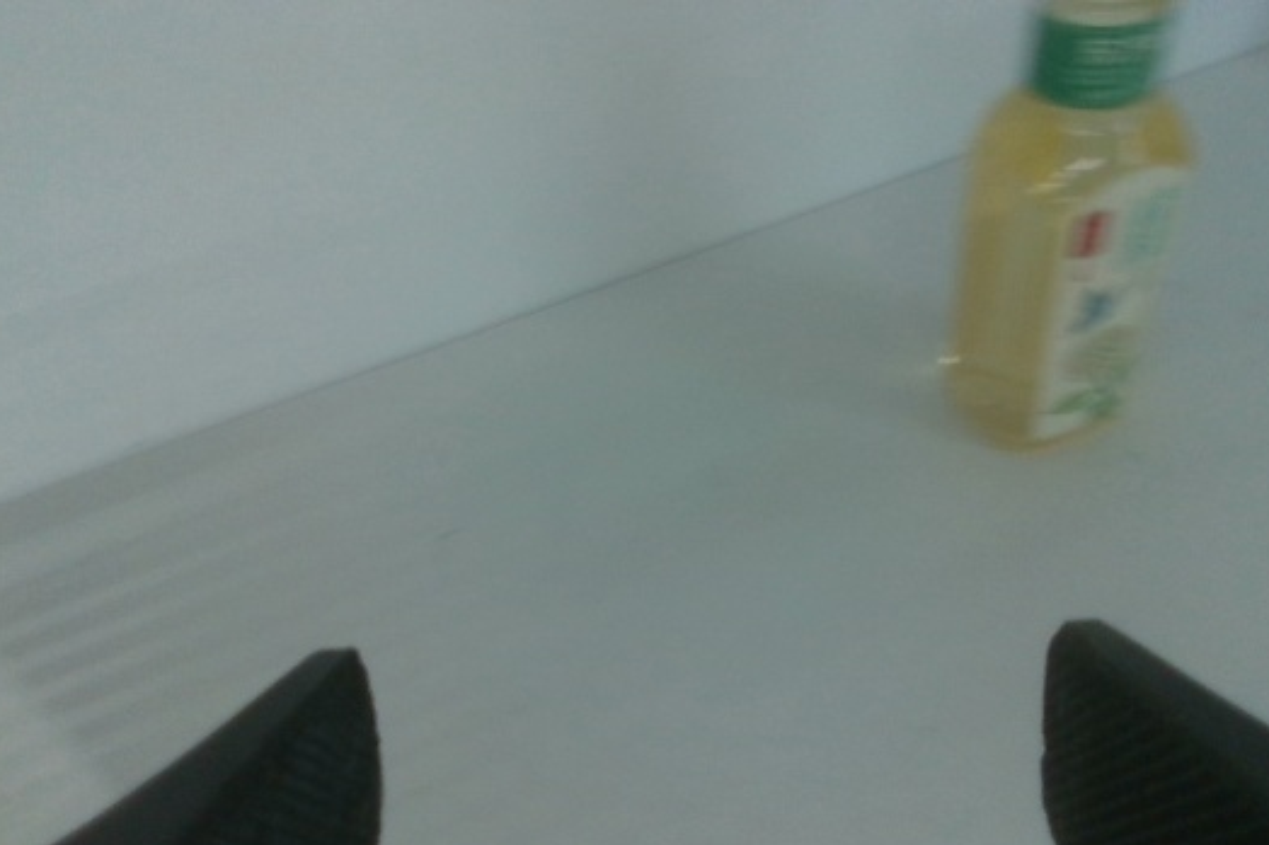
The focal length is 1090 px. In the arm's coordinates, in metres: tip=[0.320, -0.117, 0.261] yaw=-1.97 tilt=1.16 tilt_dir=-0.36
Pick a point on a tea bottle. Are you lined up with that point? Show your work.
Tea bottle: at (1076, 243)
Going straight down, the gripper lands: below the image
Gap right in the image ~ 0.114 m
Gap up in the image ~ 0.235 m
Image right, in the arm's axes = (cos(yaw), sin(yaw)) = (cos(-1.97), sin(-1.97)) = (-0.389, -0.921)
Image up, in the arm's axes = (-sin(yaw), cos(yaw)) = (0.921, -0.389)
Move = gap right * image right + gap up * image up = 0.114 * (-0.389, -0.921) + 0.235 * (0.921, -0.389) = (0.172, -0.196) m
Goal = tip + move = (0.320, -0.117) + (0.172, -0.196) = (0.492, -0.313) m
Distance to move = sqrt(0.172**2 + (-0.196)**2) = 0.261 m
Lined up (within 0.02 m)? 0.261 >= 0.02, so no
